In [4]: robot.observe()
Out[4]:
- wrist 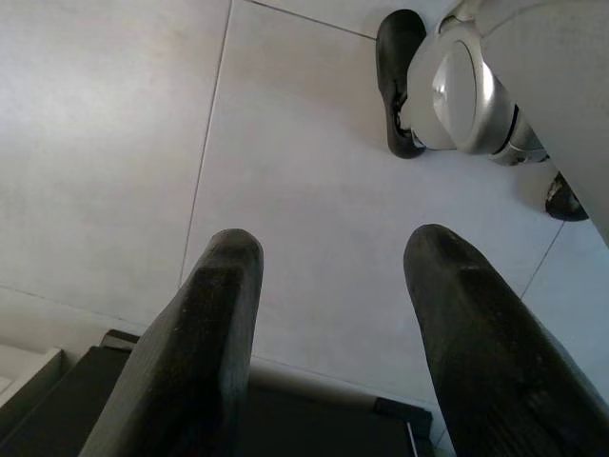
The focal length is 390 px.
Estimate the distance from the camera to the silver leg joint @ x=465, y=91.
9.2 inches

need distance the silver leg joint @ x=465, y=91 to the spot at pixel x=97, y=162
23.1 inches

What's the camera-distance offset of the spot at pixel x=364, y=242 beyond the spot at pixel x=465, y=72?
16.6 inches

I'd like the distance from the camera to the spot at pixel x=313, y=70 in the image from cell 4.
22.0 inches

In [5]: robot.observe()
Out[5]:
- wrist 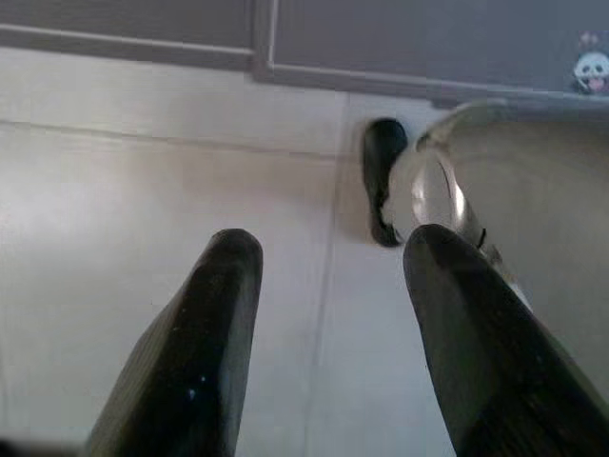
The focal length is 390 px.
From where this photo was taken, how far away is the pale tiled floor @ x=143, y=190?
23.8 inches

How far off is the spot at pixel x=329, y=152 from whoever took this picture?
23.7 inches

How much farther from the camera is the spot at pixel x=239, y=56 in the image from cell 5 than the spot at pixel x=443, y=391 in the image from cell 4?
19.5 inches

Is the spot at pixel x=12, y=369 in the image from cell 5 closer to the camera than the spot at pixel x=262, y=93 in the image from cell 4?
no

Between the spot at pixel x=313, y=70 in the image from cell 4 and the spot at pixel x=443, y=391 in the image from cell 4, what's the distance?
21.5 inches

